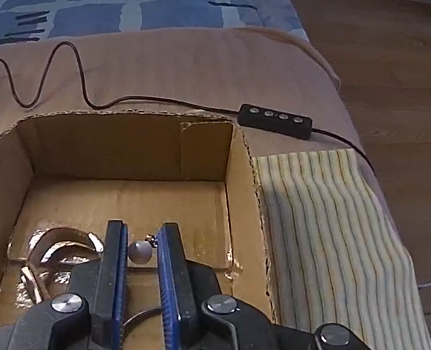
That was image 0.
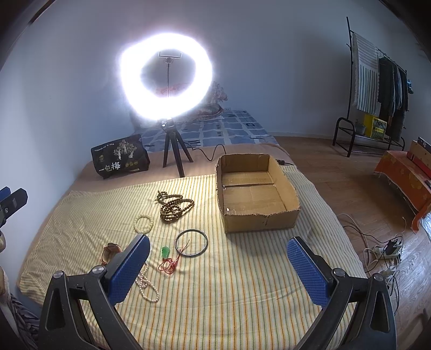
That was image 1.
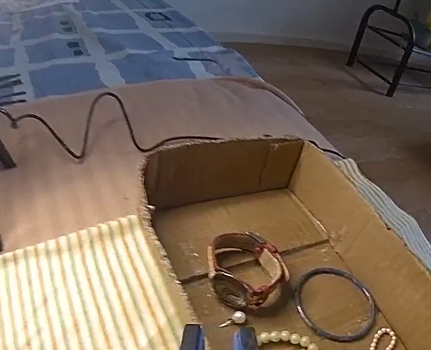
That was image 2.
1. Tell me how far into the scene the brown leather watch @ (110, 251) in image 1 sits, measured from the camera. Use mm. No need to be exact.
303 millimetres
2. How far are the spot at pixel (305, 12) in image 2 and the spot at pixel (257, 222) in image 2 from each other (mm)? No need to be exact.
1801 millimetres
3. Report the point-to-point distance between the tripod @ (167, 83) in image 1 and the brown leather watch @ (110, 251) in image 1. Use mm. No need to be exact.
482 millimetres
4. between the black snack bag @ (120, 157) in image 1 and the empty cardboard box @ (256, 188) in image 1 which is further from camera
the black snack bag
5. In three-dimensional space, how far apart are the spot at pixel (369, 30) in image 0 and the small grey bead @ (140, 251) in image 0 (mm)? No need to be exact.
1383 millimetres
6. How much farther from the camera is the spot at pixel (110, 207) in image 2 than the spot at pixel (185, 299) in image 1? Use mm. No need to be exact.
110 millimetres
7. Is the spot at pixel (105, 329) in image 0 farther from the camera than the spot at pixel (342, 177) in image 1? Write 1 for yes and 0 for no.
0
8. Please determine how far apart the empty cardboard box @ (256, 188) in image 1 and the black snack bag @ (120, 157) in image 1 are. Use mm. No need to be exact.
506 millimetres
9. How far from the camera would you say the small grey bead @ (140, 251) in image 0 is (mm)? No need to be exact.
128 millimetres
